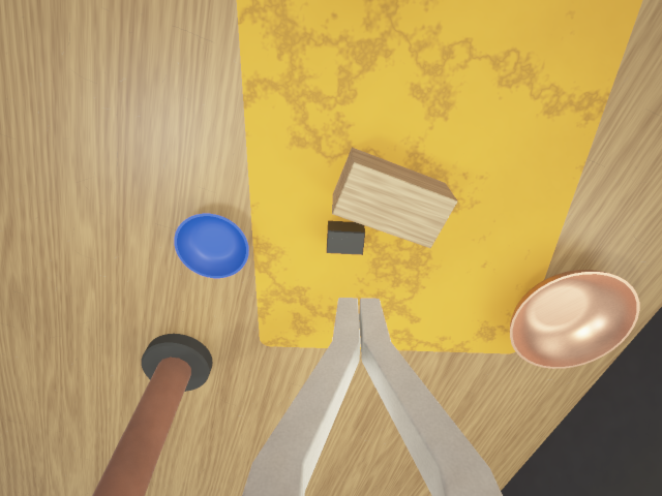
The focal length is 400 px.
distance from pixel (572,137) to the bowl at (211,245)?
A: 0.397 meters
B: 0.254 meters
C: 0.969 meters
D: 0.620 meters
A
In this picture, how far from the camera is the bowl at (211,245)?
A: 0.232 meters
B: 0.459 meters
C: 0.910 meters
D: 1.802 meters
B
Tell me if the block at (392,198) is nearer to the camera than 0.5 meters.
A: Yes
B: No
A
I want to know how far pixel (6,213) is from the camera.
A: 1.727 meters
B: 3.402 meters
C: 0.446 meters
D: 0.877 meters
C
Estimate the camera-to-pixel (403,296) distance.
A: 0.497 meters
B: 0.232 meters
A
